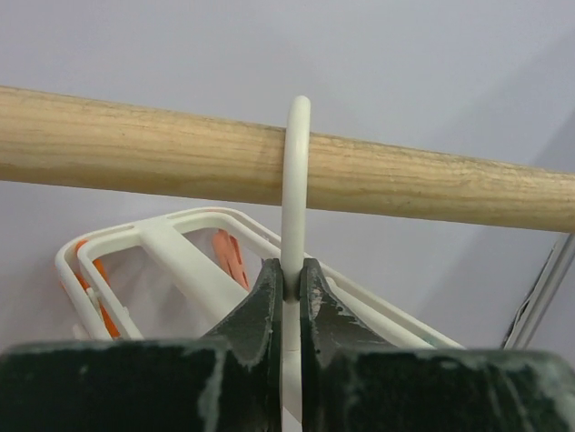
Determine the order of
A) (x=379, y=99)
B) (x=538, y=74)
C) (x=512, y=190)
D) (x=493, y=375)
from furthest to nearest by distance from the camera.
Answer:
1. (x=538, y=74)
2. (x=379, y=99)
3. (x=512, y=190)
4. (x=493, y=375)

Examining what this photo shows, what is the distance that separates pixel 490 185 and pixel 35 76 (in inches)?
10.29

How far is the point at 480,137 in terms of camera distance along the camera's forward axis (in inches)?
19.45

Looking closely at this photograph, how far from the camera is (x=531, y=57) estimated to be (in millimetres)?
487

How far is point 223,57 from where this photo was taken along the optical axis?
298mm

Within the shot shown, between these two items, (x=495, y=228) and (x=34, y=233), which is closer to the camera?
(x=34, y=233)

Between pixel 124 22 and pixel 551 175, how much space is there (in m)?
0.265

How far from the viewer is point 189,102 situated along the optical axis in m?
0.295

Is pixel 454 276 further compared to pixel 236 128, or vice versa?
pixel 454 276

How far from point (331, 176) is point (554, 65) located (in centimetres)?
54.7

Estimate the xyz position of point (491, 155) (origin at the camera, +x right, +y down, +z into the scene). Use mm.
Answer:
(277, -81, 521)

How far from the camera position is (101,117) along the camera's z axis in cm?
12.1

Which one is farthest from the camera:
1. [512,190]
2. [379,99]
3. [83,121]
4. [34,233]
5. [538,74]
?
[538,74]

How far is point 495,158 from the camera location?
529mm

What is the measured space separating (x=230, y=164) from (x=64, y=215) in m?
0.202

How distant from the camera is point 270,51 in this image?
0.315 meters

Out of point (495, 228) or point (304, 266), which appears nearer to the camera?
point (304, 266)

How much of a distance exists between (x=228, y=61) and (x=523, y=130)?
0.445 meters

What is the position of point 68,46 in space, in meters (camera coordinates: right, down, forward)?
(-0.136, -0.105, 0.247)

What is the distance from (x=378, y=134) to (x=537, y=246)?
532mm

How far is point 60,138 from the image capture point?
11.5cm

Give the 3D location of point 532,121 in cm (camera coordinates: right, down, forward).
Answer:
(34.6, -13.3, 54.1)

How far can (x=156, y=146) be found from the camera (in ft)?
0.406
